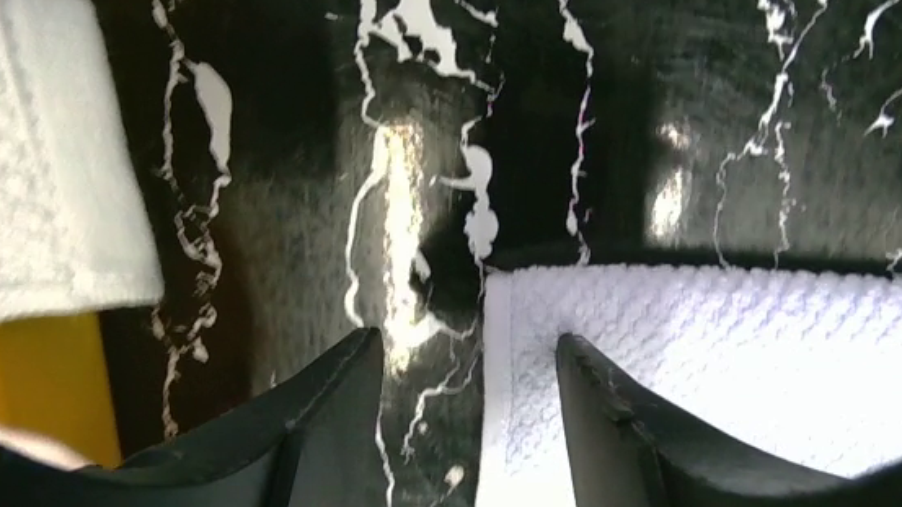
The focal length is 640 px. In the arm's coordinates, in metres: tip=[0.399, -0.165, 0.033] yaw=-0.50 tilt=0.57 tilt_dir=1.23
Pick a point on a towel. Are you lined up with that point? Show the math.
Towel: at (53, 235)
Where the gripper would land: (478, 317)
Gap right in the image: about -0.065 m
Gap up in the image: about 0.036 m
Image right, in the arm's axes = (cos(yaw), sin(yaw)) = (cos(-0.50), sin(-0.50)) = (0.878, -0.479)
Image up, in the arm's axes = (-sin(yaw), cos(yaw)) = (0.479, 0.878)
Move = gap right * image right + gap up * image up = -0.065 * (0.878, -0.479) + 0.036 * (0.479, 0.878) = (-0.040, 0.063) m
Target = tip + move = (0.399, -0.165) + (-0.040, 0.063) = (0.359, -0.102) m
Length of the move = sqrt((-0.040)^2 + 0.063^2) = 0.075 m
Lined up (within 0.02 m)? 0.075 >= 0.02, so no
